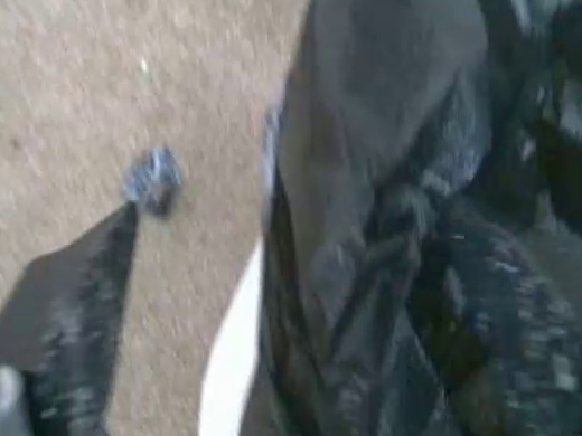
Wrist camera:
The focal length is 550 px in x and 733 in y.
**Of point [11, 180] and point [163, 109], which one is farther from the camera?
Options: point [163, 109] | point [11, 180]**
point [163, 109]

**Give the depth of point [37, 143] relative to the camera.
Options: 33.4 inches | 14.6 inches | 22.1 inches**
14.6 inches

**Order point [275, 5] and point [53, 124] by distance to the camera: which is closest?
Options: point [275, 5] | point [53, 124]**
point [53, 124]

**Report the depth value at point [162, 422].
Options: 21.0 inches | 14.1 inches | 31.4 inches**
14.1 inches

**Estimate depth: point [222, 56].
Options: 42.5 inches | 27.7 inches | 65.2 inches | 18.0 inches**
18.0 inches

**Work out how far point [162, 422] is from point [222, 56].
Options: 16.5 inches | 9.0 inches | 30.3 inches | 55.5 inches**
9.0 inches

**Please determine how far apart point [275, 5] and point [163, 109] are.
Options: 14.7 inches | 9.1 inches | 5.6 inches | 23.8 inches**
5.6 inches

